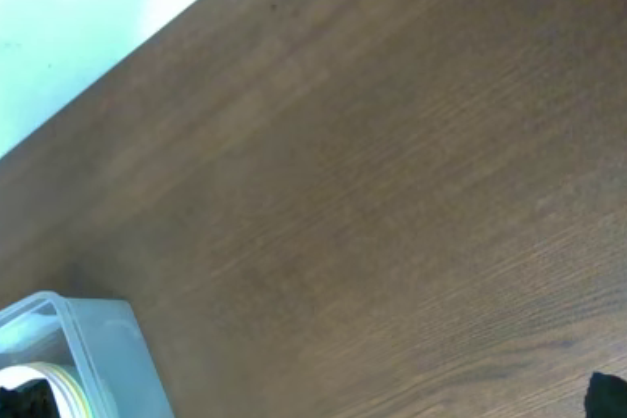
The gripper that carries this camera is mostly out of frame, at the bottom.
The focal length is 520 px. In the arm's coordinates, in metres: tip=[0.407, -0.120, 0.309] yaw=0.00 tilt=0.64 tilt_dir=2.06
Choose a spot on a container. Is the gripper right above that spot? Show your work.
Container: at (76, 333)
Where the gripper would land: (451, 314)
Gap right in the picture ≈ -0.270 m
Gap up in the picture ≈ -0.015 m
Picture right, in the arm's axes = (cos(yaw), sin(yaw)) = (cos(0.00), sin(0.00)) = (1.000, 0.000)
Picture up, in the arm's axes = (-sin(yaw), cos(yaw)) = (0.000, 1.000)
Move = gap right × picture right + gap up × picture up = -0.270 × (1.000, 0.000) + (-0.015) × (0.000, 1.000) = (-0.270, -0.015) m
Target = tip + move = (0.407, -0.120) + (-0.270, -0.015) = (0.137, -0.135) m
Distance to move = √((-0.270)² + (-0.015)²) = 0.270 m
Lined up (within 0.02 m)? 0.270 ≥ 0.02, so no
